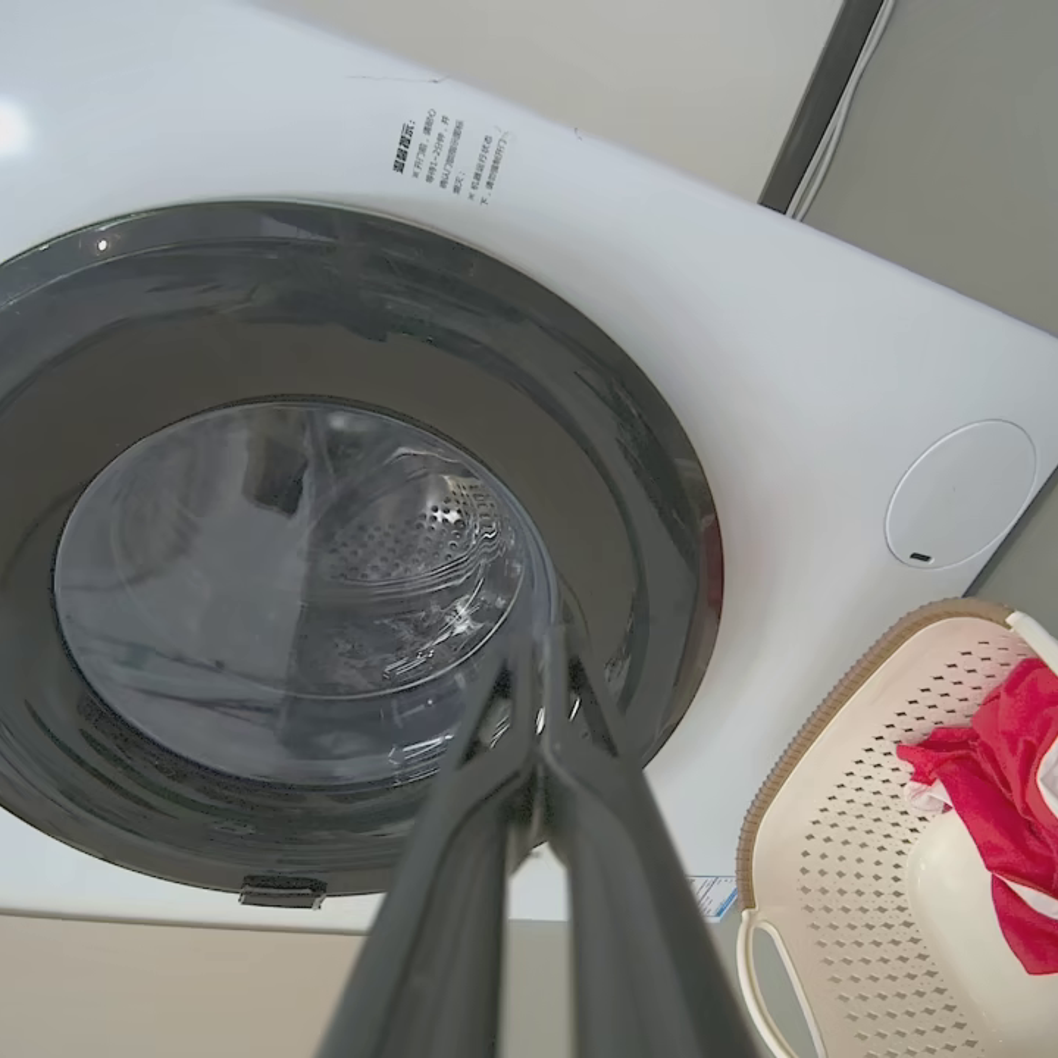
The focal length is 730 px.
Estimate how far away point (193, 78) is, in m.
0.309
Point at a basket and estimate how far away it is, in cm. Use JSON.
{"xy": [861, 876], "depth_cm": 55.8}
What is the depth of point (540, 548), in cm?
45.5
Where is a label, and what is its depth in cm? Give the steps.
Position in the image: (450, 149)
Endpoints: (397, 139), (501, 168)
Span in the image = √((501 − 397)² + (168 − 139)²) = 108 px
Real span ≈ 5.0 cm
Distance = focal length × real span / span in the image = 730 × 5.0 / 108 = 33.8 cm
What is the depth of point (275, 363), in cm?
35.6
